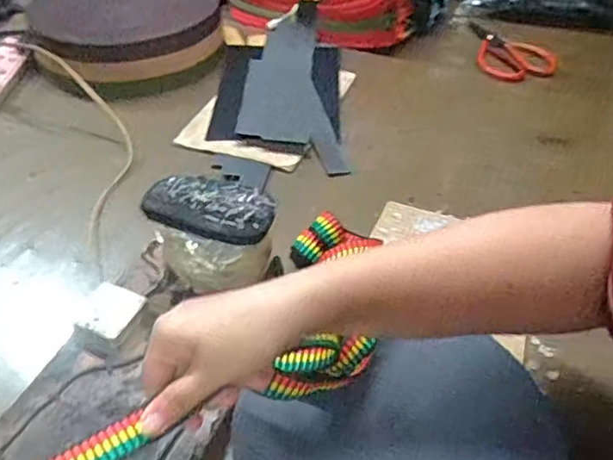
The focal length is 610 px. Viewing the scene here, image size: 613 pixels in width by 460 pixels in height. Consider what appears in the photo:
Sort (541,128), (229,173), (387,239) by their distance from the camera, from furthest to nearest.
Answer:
1. (541,128)
2. (229,173)
3. (387,239)

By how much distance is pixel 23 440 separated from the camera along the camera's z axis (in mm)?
416

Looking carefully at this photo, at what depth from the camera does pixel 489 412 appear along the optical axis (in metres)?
0.447

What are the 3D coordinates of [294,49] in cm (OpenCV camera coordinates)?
(-1.8, -25.8, 87.2)

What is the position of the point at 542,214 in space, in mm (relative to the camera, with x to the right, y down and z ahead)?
(150, -10, 395)

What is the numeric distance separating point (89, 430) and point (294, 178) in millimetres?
357

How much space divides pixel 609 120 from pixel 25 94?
2.627ft

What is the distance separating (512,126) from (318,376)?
1.927 ft

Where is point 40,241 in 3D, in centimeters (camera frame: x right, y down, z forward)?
(-26.7, 1.2, 60.1)

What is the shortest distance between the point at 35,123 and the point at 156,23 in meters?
0.214

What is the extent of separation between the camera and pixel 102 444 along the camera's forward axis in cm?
34.7

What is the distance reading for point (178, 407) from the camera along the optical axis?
1.159ft

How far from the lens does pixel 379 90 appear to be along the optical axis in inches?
36.35

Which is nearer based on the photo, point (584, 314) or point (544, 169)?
point (584, 314)

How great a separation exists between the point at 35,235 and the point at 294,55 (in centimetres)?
43.8

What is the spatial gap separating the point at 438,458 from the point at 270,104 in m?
0.505

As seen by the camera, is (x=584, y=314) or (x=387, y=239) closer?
(x=584, y=314)

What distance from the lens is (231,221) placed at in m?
0.443

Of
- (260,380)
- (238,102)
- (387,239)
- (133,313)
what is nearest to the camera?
(260,380)

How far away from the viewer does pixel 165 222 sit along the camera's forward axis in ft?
1.505

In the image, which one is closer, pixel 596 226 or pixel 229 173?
pixel 596 226

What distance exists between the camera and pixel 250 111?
787 mm

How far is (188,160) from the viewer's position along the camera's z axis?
702 mm
